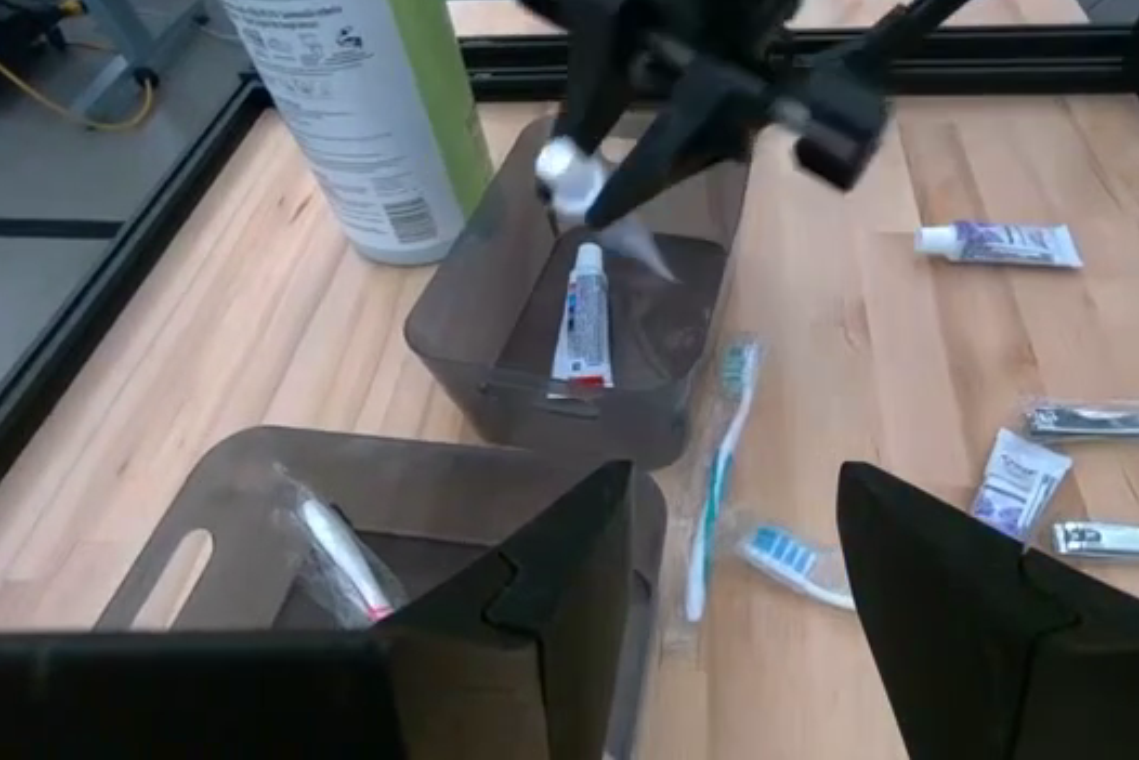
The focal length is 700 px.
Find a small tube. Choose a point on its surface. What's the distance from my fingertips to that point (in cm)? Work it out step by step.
Where the fingertips would meet: at (742, 500), depth ≈ 11.0 cm
Small tube: at (971, 241), depth ≈ 43.1 cm
Forward = object depth - fingertip depth = 43.1 - 11.0 = 32.1 cm
Right of the fingertips ≈ 17.1 cm
Down from the fingertips ≈ -10.3 cm
Total distance = √(forward² + right² + down²) = √(32.1² + 17.1² + (-10.3)²) = 37.8 cm
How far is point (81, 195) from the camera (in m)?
2.04
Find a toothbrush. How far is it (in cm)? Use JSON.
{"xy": [745, 351], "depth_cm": 39.7}
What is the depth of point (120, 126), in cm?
225.4
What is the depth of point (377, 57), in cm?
35.7
